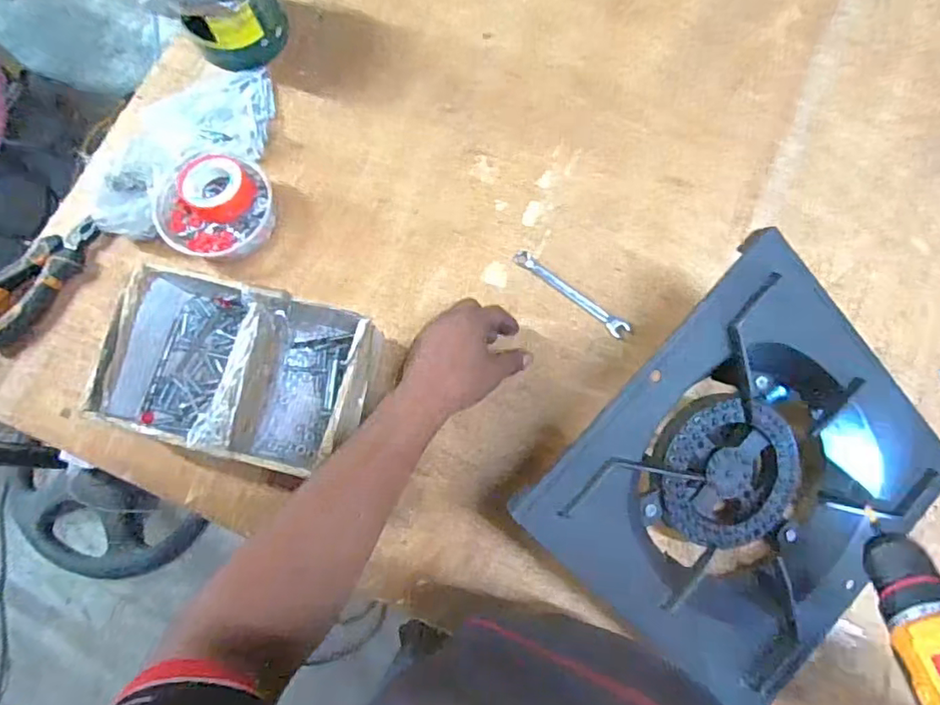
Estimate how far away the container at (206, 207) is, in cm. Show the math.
Edge pixels: (153, 207), (274, 207)
Real span parallel to the image plane ≈ 12.5 cm
Apparent span = 274 − 153 = 121 px
Focal length ≈ 570 px
Distance = focal length × real span / apparent span = 570 × 12.5 / 121 = 58.9 cm
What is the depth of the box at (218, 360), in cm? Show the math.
Edge pixels: (106, 335), (372, 408)
Real span parallel to the image plane ≈ 25.5 cm
Apparent span = √((372 − 106)² + (408 − 335)²) = 276 px
Distance = focal length × real span / apparent span = 570 × 25.5 / 276 = 52.7 cm
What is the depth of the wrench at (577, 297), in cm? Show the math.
Edge pixels: (514, 255), (628, 335)
Real span parallel to the image plane ≈ 14.5 cm
Apparent span = √((628 − 514)² + (335 − 255)²) = 139 px
Distance = focal length × real span / apparent span = 570 × 14.5 / 139 = 59.5 cm
